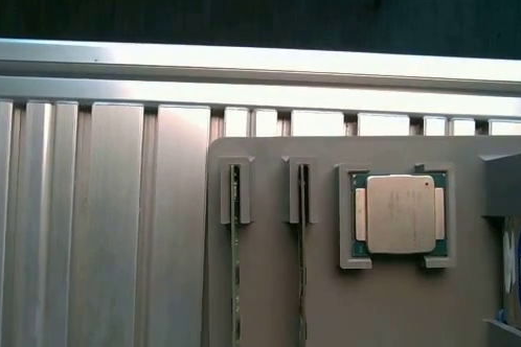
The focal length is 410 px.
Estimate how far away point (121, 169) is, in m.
0.25
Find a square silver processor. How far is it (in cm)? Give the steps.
Position in the image: (399, 200)
Endpoints: (401, 175), (401, 253)
Apparent span = 253 - 175 = 78 px
Physical span ~ 4.3 cm
Depth = focal length * physical span / apparent span = 410 * 4.3 / 78 = 22.6 cm
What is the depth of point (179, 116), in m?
0.25
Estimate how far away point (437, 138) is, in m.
0.24
